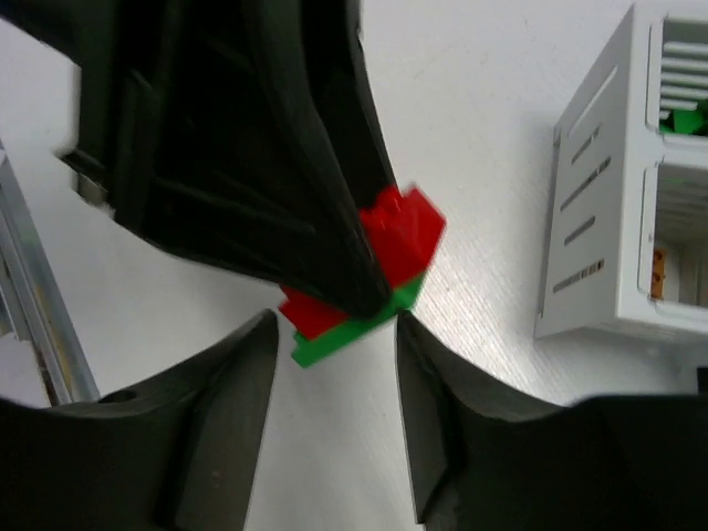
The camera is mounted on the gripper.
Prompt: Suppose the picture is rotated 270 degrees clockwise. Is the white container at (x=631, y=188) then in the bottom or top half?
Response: Top

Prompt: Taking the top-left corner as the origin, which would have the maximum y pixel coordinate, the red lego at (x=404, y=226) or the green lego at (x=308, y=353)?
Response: The green lego

